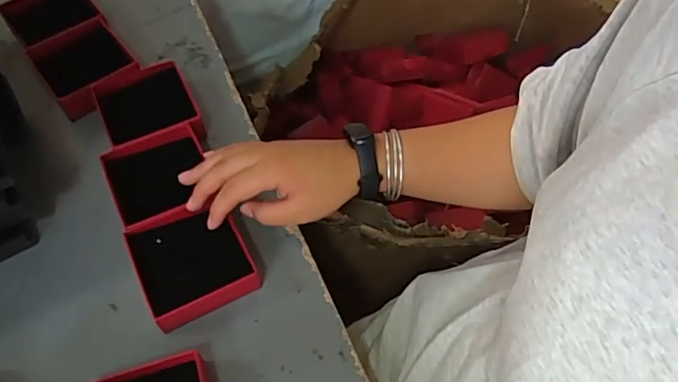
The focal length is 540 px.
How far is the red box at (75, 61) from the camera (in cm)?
56.2
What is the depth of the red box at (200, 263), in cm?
45.5
